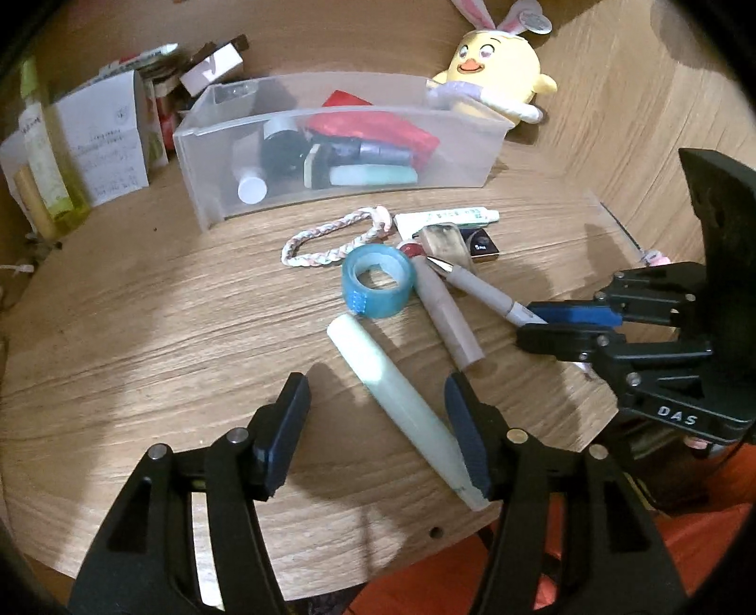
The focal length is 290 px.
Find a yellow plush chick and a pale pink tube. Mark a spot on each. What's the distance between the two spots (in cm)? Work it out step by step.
Yellow plush chick: at (489, 69), depth ~ 27.0 cm
Pale pink tube: at (450, 323), depth ~ 14.2 cm
Difference across the image ~ 34.4 cm
Depth difference = 27.0 - 14.2 = 12.8 cm
Distance = sqrt(difference across the image**2 + depth difference**2) = sqrt(34.4**2 + 12.8**2) = 36.7 cm
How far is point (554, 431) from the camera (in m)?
0.124
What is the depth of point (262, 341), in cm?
13.8
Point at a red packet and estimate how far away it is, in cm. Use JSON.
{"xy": [384, 127], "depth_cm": 17.0}
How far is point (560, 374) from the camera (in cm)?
14.5
